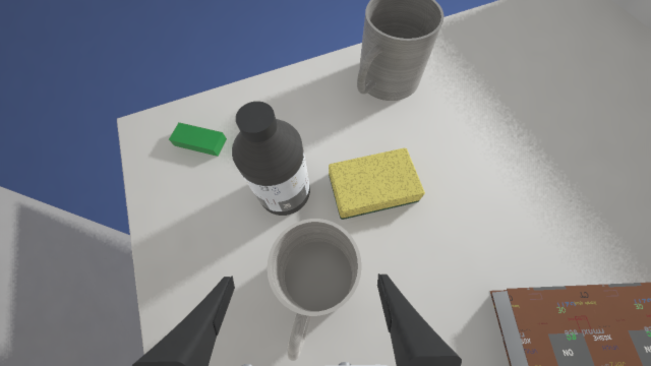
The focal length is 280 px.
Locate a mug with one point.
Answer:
(312, 272)

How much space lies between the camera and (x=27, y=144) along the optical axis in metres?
1.353

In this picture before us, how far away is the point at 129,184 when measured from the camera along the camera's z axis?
357 mm

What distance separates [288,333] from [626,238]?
387 mm

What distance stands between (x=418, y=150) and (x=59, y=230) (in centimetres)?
63.9

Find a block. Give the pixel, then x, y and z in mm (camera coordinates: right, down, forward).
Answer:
[197, 138], at (-165, -57, 365)

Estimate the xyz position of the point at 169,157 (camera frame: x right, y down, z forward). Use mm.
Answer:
(-206, -34, 372)

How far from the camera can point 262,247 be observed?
0.320 meters

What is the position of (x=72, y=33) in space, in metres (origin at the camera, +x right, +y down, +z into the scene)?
(-1.506, -0.894, 1.678)

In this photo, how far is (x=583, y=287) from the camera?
0.875 feet

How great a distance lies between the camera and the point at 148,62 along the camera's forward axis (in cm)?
156.5

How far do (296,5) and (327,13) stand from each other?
20.5cm

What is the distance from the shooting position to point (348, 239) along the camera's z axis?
0.806ft

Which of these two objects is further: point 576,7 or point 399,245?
point 576,7

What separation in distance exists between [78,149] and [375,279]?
1.622 meters

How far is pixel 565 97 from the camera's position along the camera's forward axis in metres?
0.400

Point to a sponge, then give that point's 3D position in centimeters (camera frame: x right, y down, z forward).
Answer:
(374, 183), at (5.6, 0.1, 32.2)

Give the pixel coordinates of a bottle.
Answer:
(271,159)

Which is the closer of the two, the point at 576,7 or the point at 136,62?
the point at 576,7

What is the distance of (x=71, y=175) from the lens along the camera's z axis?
4.198ft

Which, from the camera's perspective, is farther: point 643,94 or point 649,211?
point 643,94
